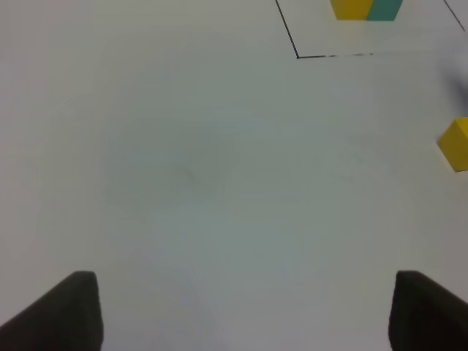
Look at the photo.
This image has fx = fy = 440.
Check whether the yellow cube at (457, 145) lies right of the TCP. Yes
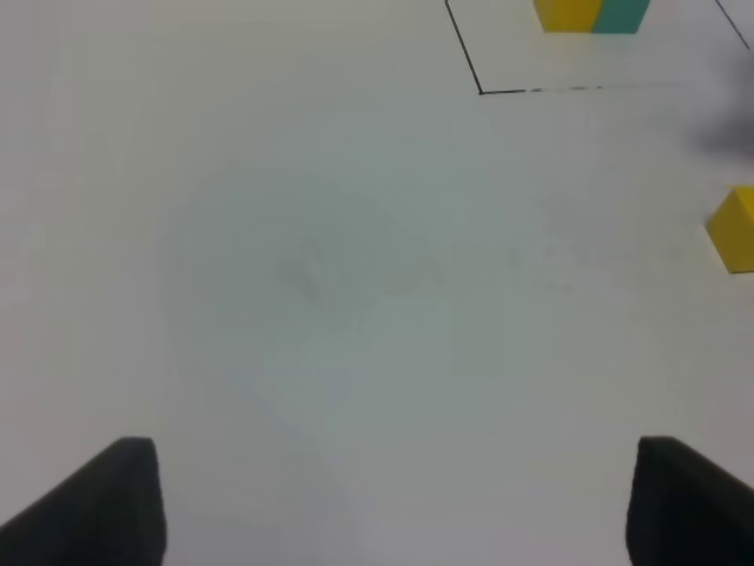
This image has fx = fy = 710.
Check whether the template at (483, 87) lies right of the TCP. Yes
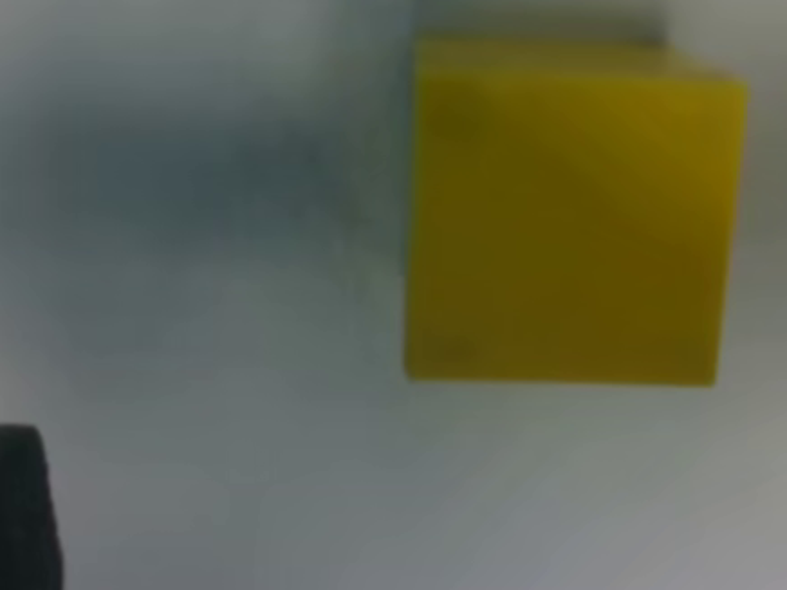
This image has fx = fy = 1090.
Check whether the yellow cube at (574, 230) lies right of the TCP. Yes
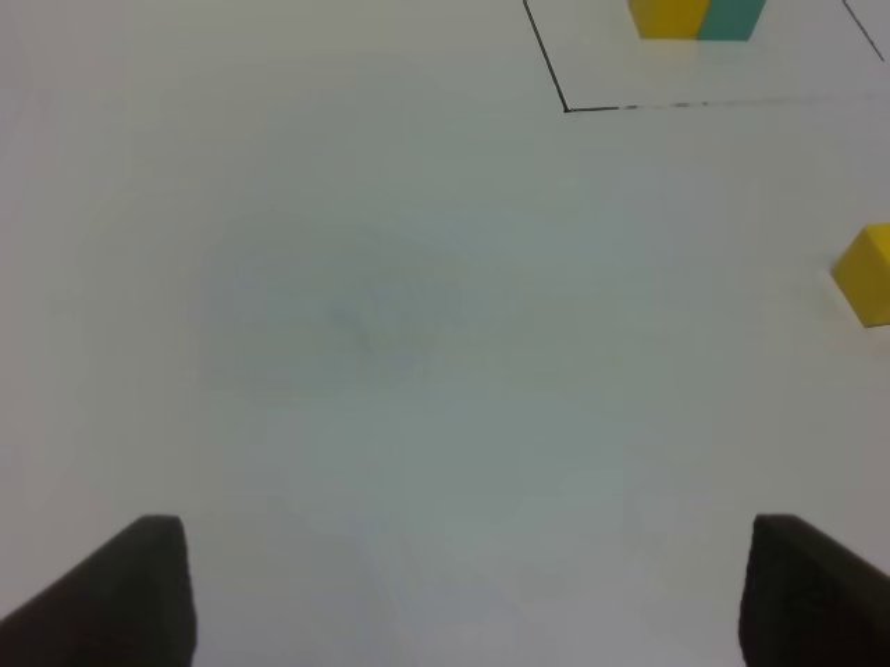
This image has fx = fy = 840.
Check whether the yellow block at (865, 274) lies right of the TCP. Yes
